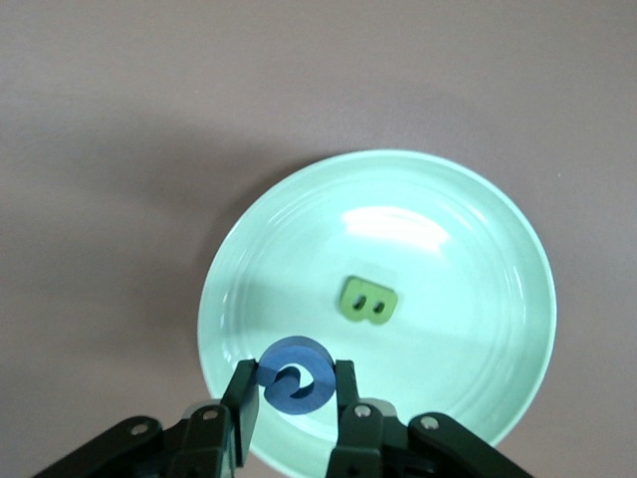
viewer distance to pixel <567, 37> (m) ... 0.22
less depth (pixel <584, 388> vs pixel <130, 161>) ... pixel <130, 161>
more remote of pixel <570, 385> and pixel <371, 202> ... pixel <570, 385>
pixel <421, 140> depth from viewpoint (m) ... 0.22
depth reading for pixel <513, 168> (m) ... 0.23
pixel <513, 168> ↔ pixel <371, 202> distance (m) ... 0.09
